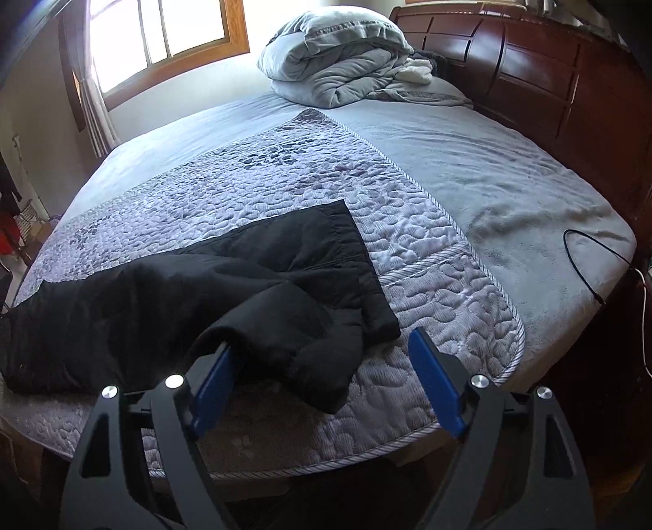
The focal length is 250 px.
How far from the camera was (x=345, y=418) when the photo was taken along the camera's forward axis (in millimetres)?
193

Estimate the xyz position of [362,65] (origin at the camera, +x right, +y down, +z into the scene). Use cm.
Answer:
(14.3, -85.8, 78.2)

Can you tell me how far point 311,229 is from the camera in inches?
12.16

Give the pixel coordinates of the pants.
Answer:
(212, 285)

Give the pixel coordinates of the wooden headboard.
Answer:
[529,69]

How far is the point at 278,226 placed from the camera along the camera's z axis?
0.317m

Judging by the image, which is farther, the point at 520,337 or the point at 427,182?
the point at 427,182

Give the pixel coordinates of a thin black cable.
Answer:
(573, 265)

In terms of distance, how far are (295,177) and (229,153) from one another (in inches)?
13.08

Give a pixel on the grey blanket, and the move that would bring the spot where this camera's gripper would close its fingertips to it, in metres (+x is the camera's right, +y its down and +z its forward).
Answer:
(489, 171), offset (0.351, -0.253, 0.306)

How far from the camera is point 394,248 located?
1.021 ft

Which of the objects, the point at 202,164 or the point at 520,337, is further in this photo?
the point at 202,164

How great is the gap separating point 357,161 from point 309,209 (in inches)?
7.91

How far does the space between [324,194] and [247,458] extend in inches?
14.92

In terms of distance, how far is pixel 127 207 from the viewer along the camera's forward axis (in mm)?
535

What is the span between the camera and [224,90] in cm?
158.1

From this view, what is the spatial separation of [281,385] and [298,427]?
4.5 centimetres

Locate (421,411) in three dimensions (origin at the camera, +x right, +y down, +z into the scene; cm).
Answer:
(8.3, 12.7, 18.7)

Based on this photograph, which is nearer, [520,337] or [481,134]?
[520,337]

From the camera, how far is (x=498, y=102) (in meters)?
0.692

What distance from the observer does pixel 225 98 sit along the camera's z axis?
1627mm
